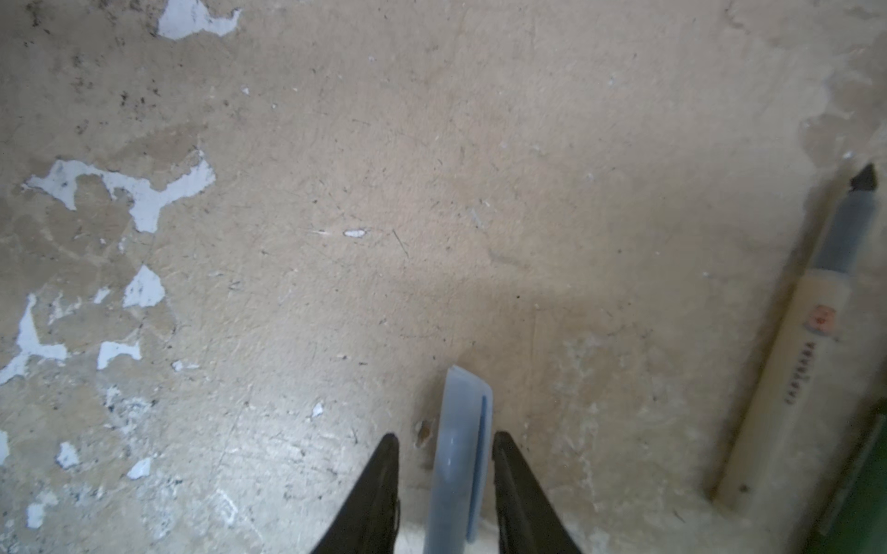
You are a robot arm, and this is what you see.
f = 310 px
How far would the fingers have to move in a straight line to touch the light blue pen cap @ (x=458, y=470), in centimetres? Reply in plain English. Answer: The distance from the fingertips to the light blue pen cap @ (x=458, y=470) is 0.8 centimeters.
